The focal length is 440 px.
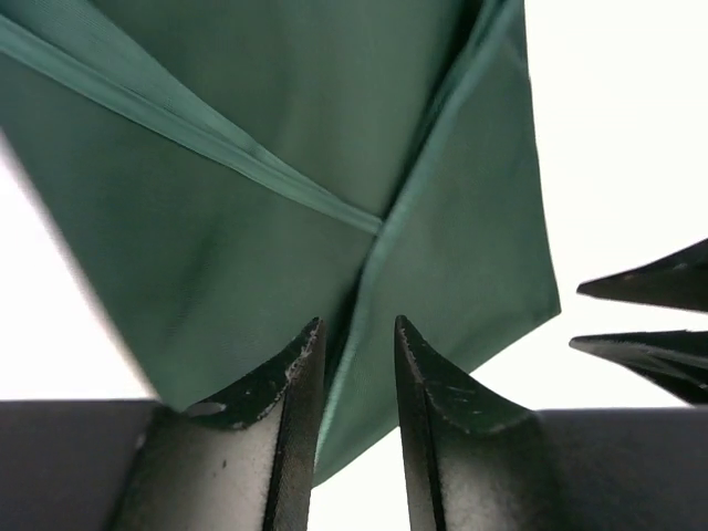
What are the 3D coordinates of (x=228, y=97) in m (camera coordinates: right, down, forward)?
(-0.049, -0.062, 0.159)

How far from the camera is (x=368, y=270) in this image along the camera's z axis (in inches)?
8.36

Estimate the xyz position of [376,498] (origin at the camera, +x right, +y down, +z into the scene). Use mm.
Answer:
(10, 141, 263)

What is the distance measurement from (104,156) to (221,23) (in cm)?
6.3

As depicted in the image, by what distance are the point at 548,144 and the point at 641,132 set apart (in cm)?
11.0

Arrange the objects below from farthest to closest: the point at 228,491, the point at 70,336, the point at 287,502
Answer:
the point at 70,336 > the point at 287,502 > the point at 228,491

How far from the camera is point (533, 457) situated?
3.5 centimetres

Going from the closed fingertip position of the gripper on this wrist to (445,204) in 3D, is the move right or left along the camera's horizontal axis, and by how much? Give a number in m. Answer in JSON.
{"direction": "right", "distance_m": 0.046}

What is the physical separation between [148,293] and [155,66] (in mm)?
79

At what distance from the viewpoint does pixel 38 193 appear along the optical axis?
5.30 inches

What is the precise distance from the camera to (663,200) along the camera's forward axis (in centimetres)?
36.4

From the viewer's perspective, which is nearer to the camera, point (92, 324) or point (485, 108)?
point (92, 324)

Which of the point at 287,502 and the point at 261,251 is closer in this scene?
the point at 287,502

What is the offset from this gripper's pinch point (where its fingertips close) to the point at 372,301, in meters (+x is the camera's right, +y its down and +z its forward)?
(0.007, -0.002, 0.067)

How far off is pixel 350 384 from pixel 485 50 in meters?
0.18

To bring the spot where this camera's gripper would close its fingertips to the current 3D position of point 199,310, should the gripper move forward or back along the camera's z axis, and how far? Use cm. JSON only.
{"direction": "forward", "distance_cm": 2.3}

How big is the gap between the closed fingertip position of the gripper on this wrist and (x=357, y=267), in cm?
6.2

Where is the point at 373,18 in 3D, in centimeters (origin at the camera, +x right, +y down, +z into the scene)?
(0.6, -10.7, 18.5)

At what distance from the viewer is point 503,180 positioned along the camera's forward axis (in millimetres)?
245

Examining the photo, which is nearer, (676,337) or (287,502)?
(287,502)

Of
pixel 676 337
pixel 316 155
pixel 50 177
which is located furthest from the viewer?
pixel 676 337

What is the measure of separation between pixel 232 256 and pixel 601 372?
347 mm

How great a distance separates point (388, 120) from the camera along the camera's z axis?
0.655 feet

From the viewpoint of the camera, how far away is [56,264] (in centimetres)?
14.7

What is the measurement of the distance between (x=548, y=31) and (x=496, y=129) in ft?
0.23

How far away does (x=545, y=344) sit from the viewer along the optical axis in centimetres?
32.1

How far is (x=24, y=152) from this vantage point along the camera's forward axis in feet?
0.43
